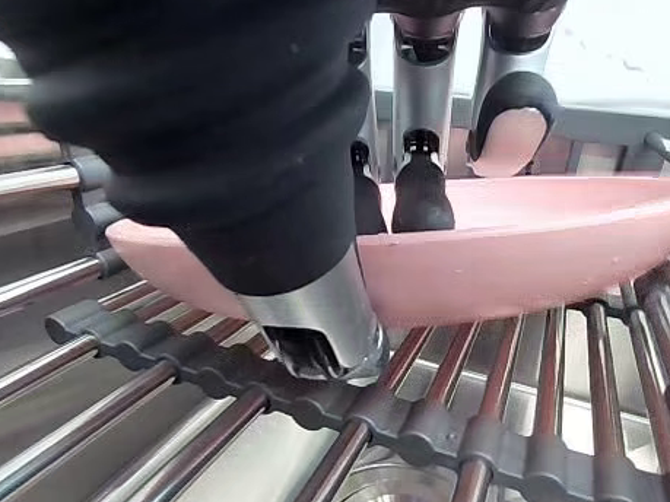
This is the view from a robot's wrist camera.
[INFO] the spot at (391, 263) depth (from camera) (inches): 3
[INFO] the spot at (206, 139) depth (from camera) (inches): 2
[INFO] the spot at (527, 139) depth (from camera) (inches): 5
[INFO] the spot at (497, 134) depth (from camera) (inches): 5
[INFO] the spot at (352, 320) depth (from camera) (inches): 3
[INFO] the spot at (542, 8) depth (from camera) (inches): 4
